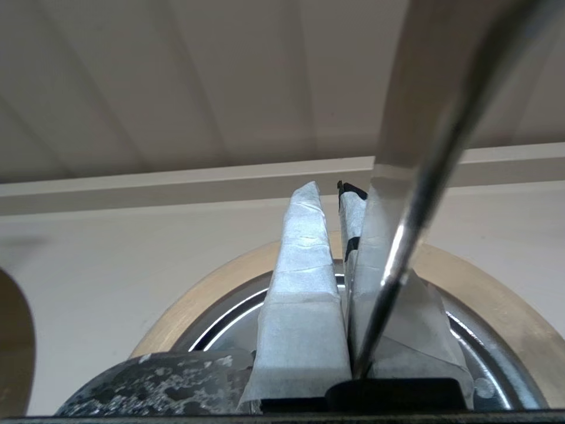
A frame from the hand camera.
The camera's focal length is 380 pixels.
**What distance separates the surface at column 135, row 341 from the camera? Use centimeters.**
27.6 cm

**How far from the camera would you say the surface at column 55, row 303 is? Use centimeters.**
30.7 cm

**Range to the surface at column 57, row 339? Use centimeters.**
28.7 cm

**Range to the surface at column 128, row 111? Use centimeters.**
30.3 cm

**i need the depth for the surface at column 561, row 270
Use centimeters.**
25.0 cm

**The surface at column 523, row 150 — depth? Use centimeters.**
27.8 cm

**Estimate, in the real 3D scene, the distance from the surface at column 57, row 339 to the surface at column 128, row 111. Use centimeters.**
18.0 cm

